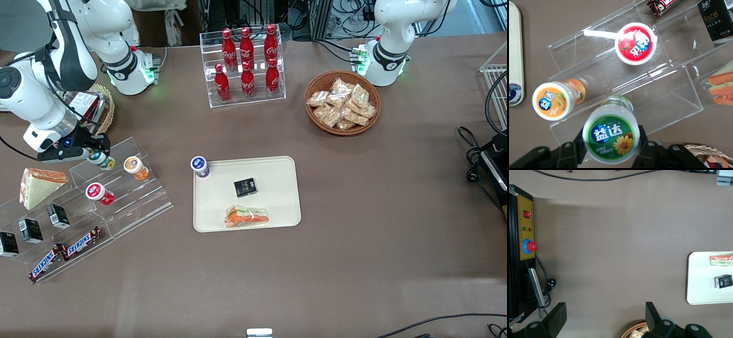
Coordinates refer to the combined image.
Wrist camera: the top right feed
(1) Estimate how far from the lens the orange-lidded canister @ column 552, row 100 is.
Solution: About 18.7 centimeters
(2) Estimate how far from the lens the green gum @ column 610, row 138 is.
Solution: About 12.2 centimeters
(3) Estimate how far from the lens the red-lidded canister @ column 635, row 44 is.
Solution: About 17.7 centimeters
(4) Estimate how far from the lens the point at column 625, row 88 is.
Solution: About 34.9 centimeters
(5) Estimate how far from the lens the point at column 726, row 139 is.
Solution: About 35.6 centimeters
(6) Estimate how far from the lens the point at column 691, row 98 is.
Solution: About 20.7 centimeters
